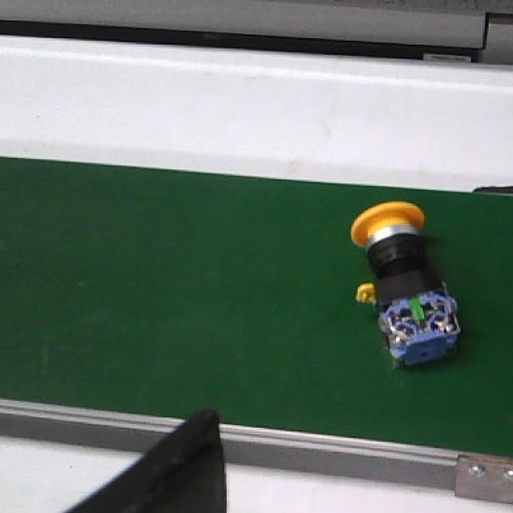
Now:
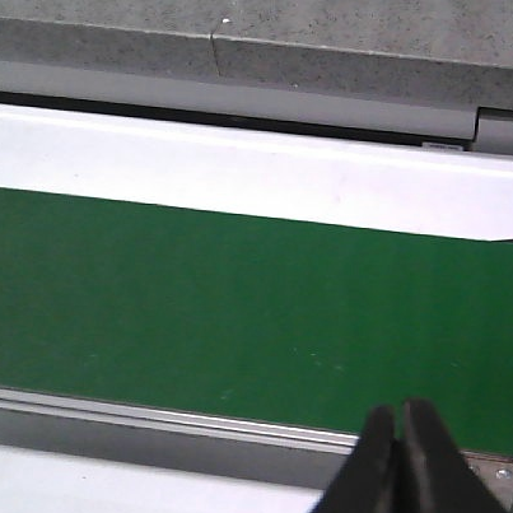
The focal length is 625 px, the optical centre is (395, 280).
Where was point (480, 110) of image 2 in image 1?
[488, 15]
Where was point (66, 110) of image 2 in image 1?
[22, 35]
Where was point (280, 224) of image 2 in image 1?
[257, 182]
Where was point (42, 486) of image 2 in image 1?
[27, 480]
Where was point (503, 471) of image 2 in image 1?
[511, 472]
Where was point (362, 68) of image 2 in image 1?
out of view
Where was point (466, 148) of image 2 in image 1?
[475, 58]
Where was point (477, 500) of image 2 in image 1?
on the gripper
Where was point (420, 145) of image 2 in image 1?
[421, 58]
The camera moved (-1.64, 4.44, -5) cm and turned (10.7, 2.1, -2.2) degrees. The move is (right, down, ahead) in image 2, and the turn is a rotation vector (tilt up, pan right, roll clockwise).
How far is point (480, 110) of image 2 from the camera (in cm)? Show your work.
Same point in image 1: (488, 15)
Lens distortion: small
Without the rotation = (488, 15) rotated by (-10.7, -2.1, 2.2) degrees = (467, 148)
Shift in y = 148 - 110 = 38 px
Pixels from centre = 148 - 280 = -132 px
Depth = (focal length · move down - pixels from centre · move ahead) / shift = (625 · 4.44 - (-132) · (-5)) / 38 = (2775 - 660) / 38 = 2115 / 38 = 55.7 cm
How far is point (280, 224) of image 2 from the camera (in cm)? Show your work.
Same point in image 1: (257, 182)
Lens distortion: small
Without the rotation = (257, 182) rotated by (-10.7, -2.1, 2.2) degrees = (236, 294)
Shift in y = 294 - 224 = 70 px
Pixels from centre = 294 - 280 = 14 px
Depth = (focal length · move down - pixels from centre · move ahead) / shift = (625 · 4.44 - 14 · (-5)) / 70 = (2775 - (-70)) / 70 = 2845 / 70 = 40.6 cm
